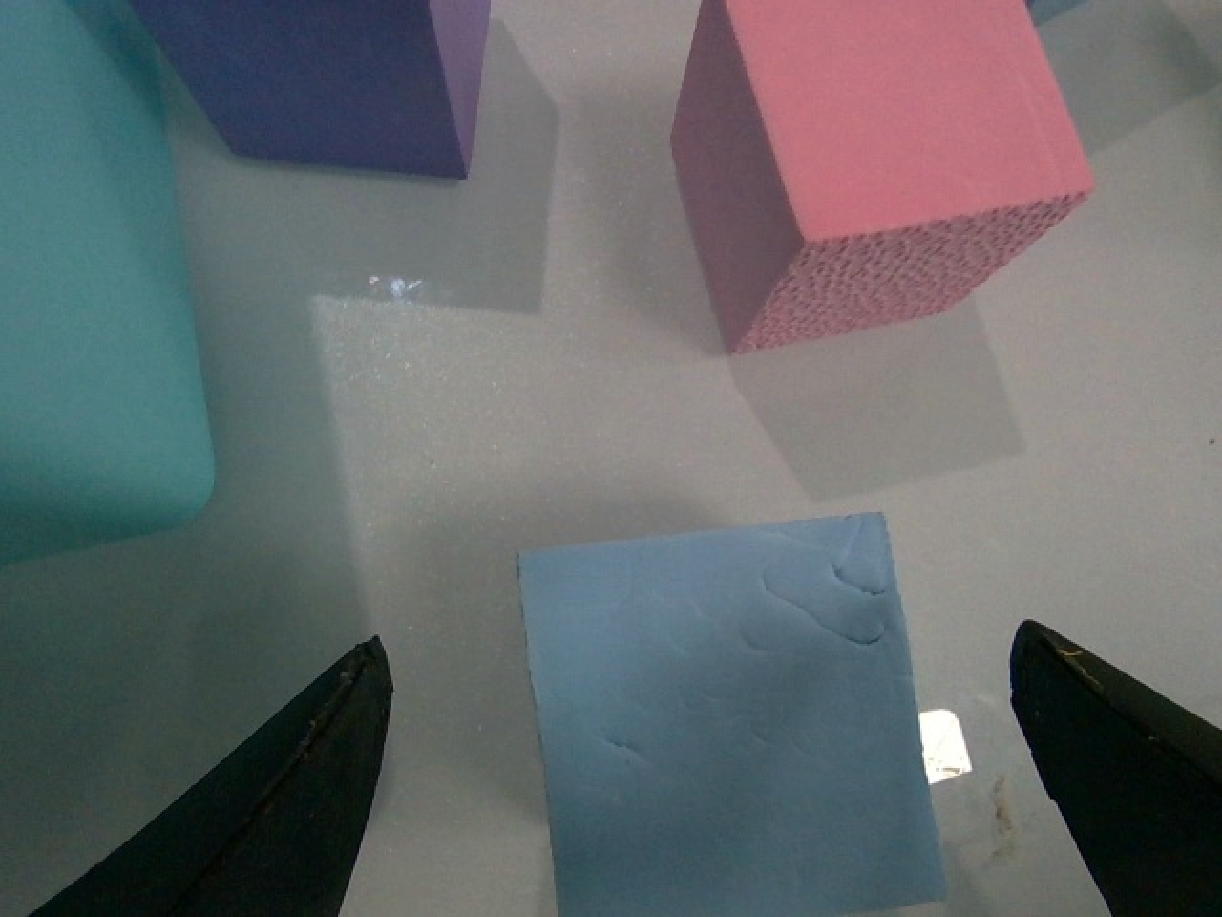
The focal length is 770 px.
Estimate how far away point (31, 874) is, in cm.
15.9
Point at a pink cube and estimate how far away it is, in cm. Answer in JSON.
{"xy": [875, 151], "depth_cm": 13.7}
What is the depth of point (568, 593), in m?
0.117
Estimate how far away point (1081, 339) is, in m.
0.203
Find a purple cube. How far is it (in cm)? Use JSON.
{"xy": [358, 85], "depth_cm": 15.9}
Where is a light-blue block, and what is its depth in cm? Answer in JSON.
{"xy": [722, 673], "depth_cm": 11.5}
